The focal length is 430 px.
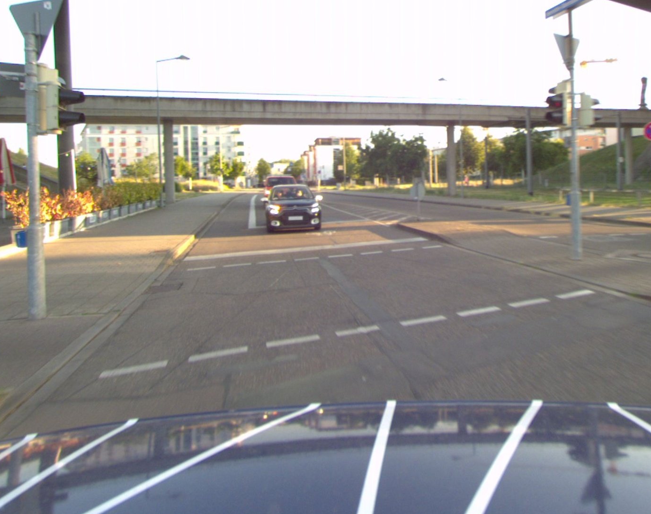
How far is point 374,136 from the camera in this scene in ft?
163

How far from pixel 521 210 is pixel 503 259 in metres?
12.7

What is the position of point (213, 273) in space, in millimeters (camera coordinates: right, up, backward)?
(-2078, -269, -8973)

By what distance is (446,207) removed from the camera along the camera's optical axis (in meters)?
24.1

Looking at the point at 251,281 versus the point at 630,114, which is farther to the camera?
the point at 630,114

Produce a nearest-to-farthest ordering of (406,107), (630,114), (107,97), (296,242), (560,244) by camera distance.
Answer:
(560,244) → (296,242) → (107,97) → (406,107) → (630,114)

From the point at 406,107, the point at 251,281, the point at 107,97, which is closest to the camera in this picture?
the point at 251,281

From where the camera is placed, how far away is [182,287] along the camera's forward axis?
26.4ft

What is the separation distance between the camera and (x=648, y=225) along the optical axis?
39.9 feet

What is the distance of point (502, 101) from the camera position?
31.3 meters

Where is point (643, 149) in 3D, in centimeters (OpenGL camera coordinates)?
(3607, 1169, -4259)

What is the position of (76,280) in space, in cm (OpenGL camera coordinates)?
(-432, -33, -868)

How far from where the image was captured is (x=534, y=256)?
7.67m

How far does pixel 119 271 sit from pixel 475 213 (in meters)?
14.7

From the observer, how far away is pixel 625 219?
1360cm

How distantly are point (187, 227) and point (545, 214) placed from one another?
14027mm

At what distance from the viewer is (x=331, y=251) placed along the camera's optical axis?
10.6 meters

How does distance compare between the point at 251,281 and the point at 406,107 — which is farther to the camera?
the point at 406,107

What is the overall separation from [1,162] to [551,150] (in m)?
49.9

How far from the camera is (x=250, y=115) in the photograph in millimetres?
28780

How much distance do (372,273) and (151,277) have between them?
4180mm

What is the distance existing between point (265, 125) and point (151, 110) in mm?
7741

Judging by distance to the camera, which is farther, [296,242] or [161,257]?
[296,242]
